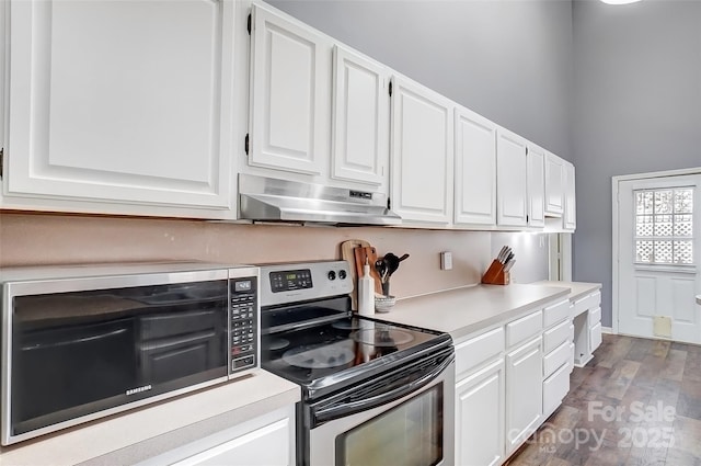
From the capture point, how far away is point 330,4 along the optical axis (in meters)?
2.02

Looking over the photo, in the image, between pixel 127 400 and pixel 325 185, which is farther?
pixel 325 185

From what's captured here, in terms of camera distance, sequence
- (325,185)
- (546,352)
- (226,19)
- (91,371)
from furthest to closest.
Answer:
(546,352) → (325,185) → (226,19) → (91,371)

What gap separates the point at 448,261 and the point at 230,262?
5.54 ft

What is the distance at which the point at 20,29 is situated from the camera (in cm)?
82

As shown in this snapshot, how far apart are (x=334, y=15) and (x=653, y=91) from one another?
15.8 feet

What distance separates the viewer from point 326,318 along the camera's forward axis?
1.78 metres

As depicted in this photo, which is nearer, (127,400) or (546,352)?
(127,400)

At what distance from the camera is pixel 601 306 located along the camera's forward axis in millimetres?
5172

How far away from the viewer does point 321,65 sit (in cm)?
151

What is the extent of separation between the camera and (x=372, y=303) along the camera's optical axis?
1906 millimetres

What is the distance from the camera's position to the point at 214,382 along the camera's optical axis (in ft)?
3.37

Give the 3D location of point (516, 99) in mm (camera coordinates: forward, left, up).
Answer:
(3891, -1706, 1374)

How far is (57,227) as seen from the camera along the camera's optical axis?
1.11m

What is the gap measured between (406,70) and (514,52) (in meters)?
2.03

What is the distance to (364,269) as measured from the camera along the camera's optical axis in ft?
6.58

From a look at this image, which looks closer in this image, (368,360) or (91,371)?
(91,371)

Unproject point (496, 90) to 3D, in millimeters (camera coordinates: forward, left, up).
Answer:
(3531, -1365, 1329)

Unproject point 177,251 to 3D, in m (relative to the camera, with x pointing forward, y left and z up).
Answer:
(1.38, 0.63, -0.07)

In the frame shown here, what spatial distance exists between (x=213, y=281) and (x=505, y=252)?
267 cm

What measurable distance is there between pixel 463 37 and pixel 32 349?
3.34m

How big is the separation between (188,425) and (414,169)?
4.94 ft

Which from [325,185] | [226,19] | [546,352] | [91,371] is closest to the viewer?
[91,371]
